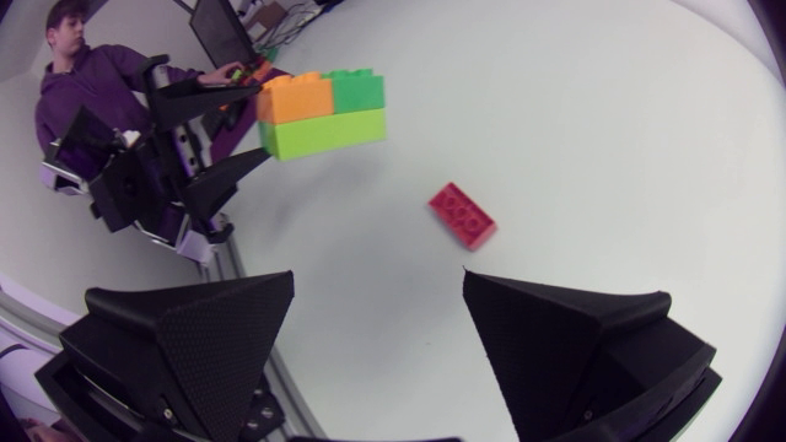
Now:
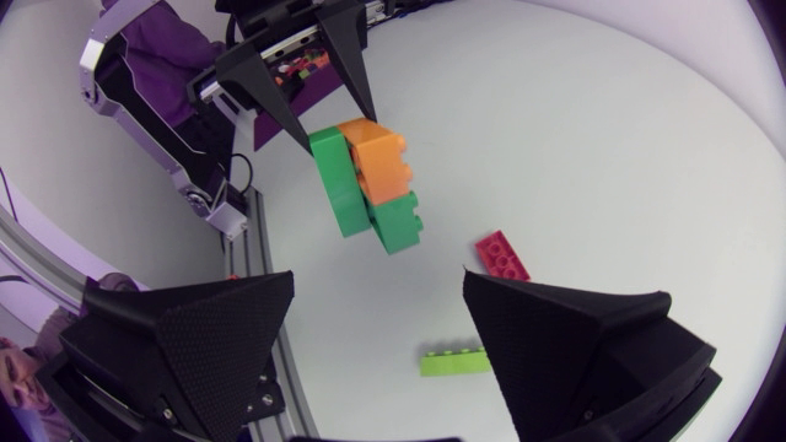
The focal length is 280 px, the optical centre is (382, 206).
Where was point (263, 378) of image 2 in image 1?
[259, 392]
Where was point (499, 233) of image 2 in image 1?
[451, 185]
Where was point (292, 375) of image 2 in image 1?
[289, 385]
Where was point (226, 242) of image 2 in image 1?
[202, 269]
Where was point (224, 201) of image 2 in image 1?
[190, 231]
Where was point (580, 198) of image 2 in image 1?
[531, 129]
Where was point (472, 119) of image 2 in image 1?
[406, 85]
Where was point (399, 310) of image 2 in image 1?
[371, 291]
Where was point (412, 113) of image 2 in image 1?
hidden
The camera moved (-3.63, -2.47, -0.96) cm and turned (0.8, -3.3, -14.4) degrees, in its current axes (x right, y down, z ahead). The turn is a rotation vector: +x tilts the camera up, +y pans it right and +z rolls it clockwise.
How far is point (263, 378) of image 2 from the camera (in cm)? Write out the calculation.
In image 1: (259, 392)
Lens distortion: too large to triangulate
Depth by eye ≈ 25.8 cm
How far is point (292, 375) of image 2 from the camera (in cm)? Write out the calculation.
In image 1: (289, 385)
Lens distortion: too large to triangulate
Depth by eye ≈ 28.7 cm
